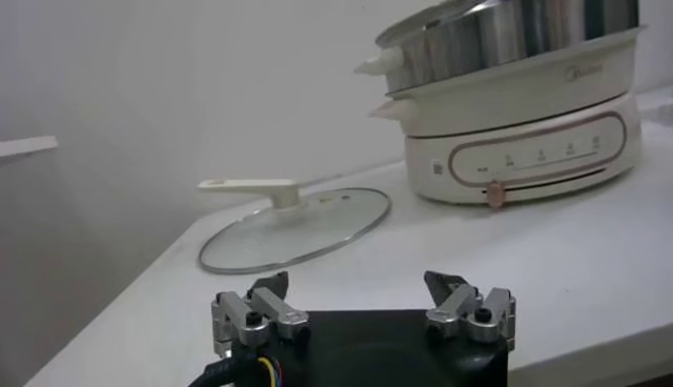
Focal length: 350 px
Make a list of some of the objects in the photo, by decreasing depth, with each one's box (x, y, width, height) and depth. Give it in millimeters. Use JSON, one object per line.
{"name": "glass pot lid", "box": [199, 180, 192, 94], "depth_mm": 477}
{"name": "white electric cooker", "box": [355, 0, 286, 207], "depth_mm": 343}
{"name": "stainless steel steamer pot", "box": [375, 0, 263, 94], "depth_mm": 341}

